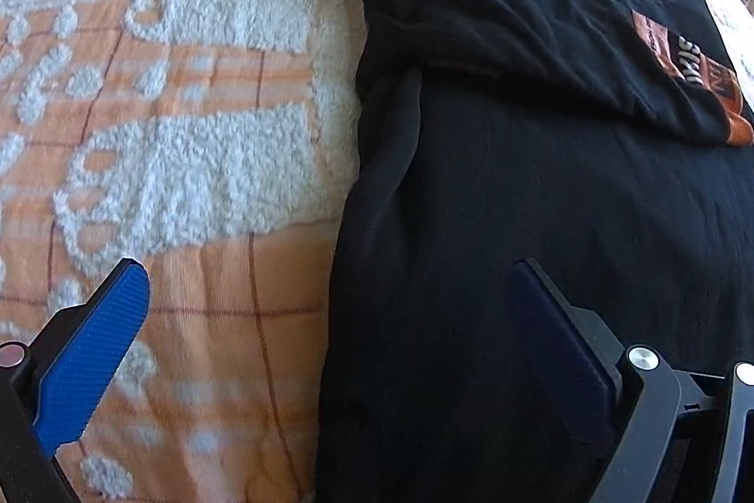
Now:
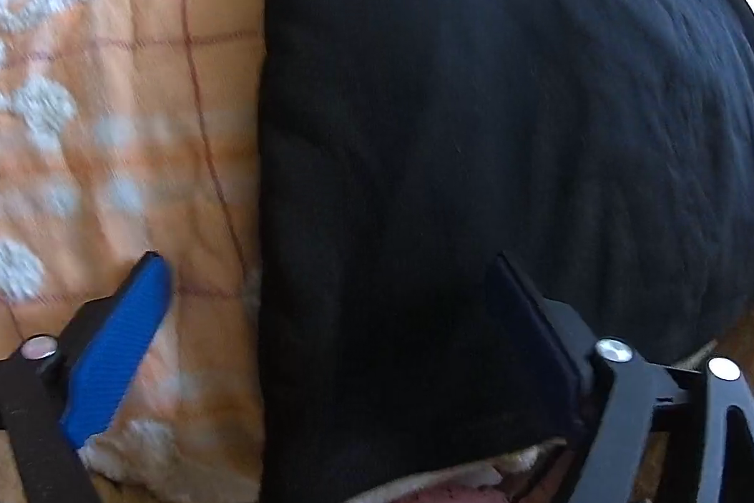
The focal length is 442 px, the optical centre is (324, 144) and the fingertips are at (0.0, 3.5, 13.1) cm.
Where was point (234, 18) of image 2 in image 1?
[300, 291]
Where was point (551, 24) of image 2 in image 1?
[583, 272]
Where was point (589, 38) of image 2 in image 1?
[618, 276]
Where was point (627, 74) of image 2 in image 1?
[648, 302]
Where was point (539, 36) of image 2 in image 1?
[569, 289]
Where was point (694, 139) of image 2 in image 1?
[703, 342]
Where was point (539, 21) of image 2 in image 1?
[572, 270]
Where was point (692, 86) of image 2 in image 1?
[712, 291]
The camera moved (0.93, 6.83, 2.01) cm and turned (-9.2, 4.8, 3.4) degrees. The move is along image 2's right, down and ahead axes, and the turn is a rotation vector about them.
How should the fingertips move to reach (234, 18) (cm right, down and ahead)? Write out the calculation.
Match in image 1: (300, 291)
Lens distortion: small
Without the rotation = (300, 291) rotated by (9.2, -4.8, -3.4) degrees = (271, 219)
Parallax in y = 219 - 18 = 201 px
Pixels from centre = 219 - 144 = 75 px
Depth = (focal length * move down - pixels from centre * move ahead) / parallax = (442 * 6.83 - 75 * 2.01) / 201 = (3018.86 - 150.75) / 201 = 2868.11 / 201 = 14.3 cm
Right of the camera ~ -3.0 cm
Down from the camera ~ -4.3 cm
Offset = (right, down, depth) - fingertips = (-3.0, -4.3, 14.3) - (0.0, 3.5, 13.1) = (-3.0, -7.8, 1.2) cm
Between the fingers? no
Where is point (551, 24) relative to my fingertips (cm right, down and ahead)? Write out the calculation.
Match in image 1: (583, 272)
Lens distortion: too large to triangulate
Estimated depth ~ 15.3 cm
Right of the camera ~ 9.0 cm
Down from the camera ~ -4.7 cm
Offset = (right, down, depth) - fingertips = (9.0, -4.7, 15.3) - (0.0, 3.5, 13.1) = (9.0, -8.2, 2.2) cm
Between the fingers? no
